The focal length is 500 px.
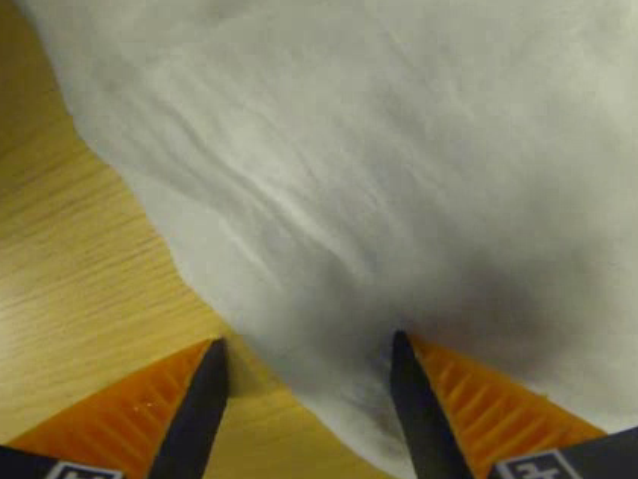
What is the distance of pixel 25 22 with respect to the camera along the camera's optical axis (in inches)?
4.96

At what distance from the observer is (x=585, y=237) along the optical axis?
15.0cm

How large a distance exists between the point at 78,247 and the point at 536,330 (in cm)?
15.3

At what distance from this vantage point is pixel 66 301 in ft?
0.477

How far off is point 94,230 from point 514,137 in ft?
0.445

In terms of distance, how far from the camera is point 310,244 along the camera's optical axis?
14.4 cm

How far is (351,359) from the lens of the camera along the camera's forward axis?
153 mm

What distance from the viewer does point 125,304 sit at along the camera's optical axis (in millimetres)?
147

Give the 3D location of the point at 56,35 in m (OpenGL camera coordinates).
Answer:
(-0.085, 0.070, -0.127)

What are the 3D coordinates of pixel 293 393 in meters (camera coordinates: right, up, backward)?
(-0.007, -0.058, -0.154)

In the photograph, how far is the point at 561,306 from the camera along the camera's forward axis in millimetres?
153

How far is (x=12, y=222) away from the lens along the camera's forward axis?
0.139m

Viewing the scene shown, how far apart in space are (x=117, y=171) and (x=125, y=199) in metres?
0.010

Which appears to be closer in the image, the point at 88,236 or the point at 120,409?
the point at 120,409

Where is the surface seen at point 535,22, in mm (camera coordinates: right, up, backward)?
(75, 79, -138)

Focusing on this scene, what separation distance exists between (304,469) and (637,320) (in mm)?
134

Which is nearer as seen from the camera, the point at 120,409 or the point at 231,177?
the point at 120,409

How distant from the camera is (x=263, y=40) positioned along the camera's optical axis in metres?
0.132

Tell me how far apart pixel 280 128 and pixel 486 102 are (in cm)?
6.5

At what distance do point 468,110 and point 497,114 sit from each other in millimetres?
10
